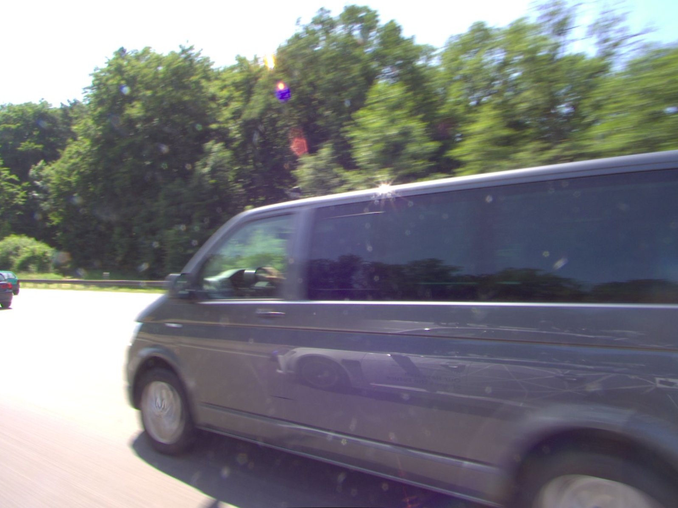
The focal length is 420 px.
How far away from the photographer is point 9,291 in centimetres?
1486

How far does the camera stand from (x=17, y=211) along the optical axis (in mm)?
56580

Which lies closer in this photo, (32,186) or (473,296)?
(473,296)

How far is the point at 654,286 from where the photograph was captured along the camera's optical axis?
1.73 m

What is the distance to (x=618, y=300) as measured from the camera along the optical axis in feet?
5.94

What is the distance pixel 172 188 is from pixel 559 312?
45.7 metres

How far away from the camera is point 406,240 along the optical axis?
7.69ft

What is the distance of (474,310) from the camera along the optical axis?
79.0 inches

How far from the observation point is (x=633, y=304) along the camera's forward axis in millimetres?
1708

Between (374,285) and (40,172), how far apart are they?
239 feet

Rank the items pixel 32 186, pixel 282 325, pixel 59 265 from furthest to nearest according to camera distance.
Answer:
1. pixel 32 186
2. pixel 59 265
3. pixel 282 325

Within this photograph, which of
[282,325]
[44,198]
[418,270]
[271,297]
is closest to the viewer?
[418,270]

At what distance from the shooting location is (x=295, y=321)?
8.13ft

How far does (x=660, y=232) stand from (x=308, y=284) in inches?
71.1

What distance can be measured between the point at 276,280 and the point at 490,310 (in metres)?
1.17

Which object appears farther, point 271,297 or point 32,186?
point 32,186

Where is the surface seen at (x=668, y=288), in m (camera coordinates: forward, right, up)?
(1.66, 1.30, -0.13)

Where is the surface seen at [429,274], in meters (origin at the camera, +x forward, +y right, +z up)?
(2.17, 0.47, -0.10)

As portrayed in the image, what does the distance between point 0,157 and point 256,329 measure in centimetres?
7300

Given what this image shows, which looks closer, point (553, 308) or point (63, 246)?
point (553, 308)

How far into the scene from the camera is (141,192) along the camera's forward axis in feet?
158

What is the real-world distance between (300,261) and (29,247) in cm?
5808

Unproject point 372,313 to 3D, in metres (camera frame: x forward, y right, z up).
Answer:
(2.29, 0.18, -0.32)
